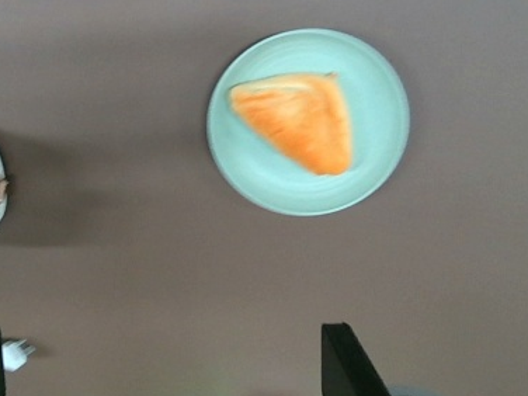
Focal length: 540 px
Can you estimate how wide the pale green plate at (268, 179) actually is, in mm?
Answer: 205 millimeters
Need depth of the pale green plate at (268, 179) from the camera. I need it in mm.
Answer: 589 millimeters
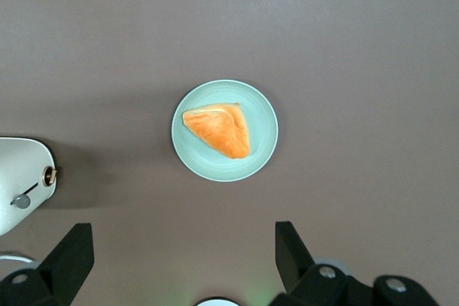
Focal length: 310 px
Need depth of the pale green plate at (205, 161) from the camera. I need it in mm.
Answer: 610 millimeters
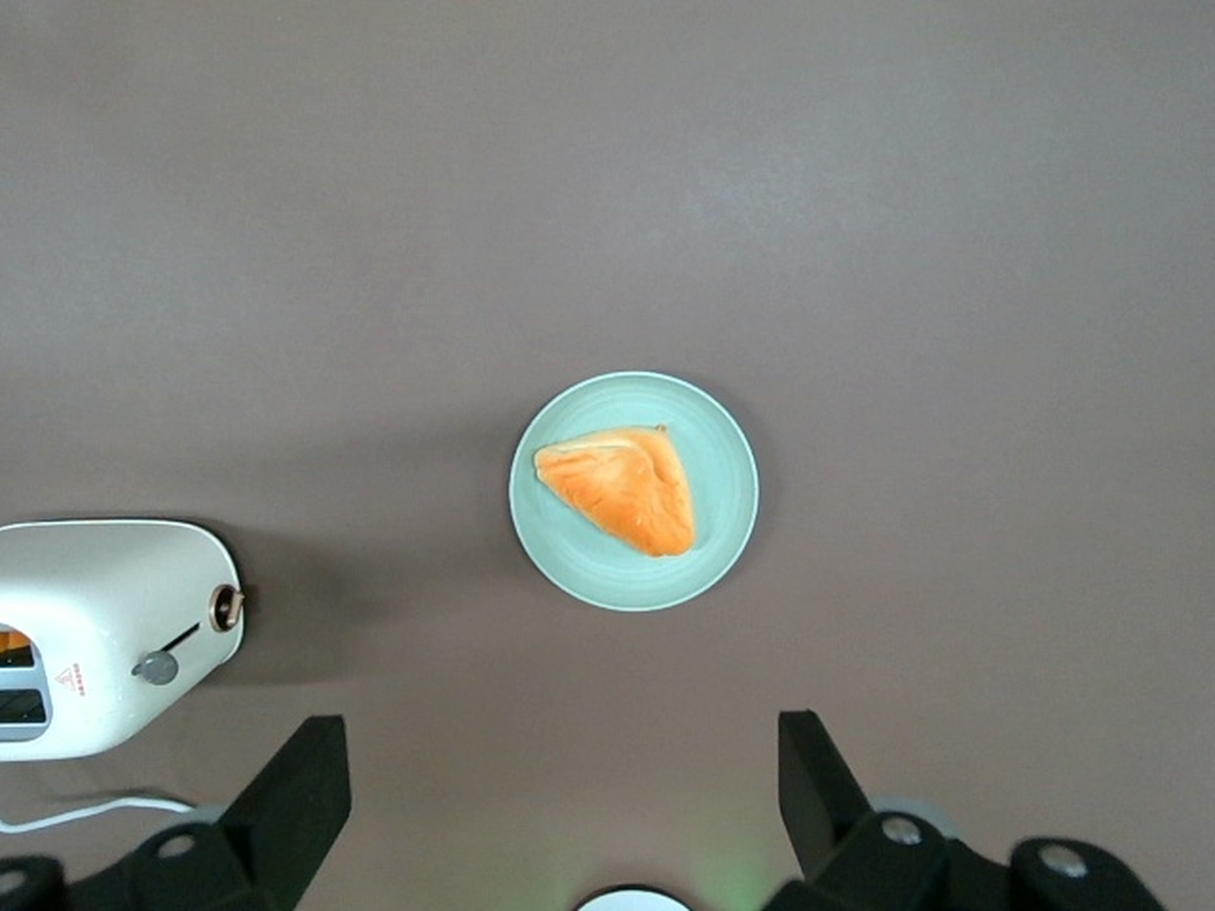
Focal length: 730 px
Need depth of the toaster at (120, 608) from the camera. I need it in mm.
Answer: 500 millimeters
